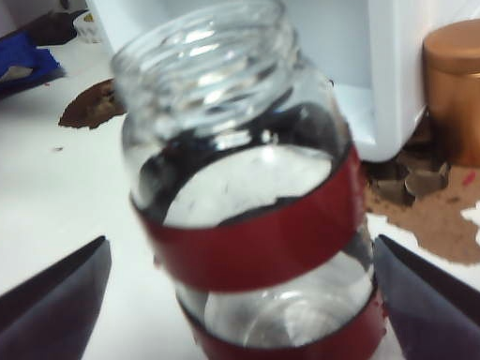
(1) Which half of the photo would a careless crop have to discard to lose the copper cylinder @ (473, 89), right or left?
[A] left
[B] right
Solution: [B]
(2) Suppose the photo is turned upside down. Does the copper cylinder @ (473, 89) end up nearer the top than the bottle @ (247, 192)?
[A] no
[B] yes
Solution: [A]
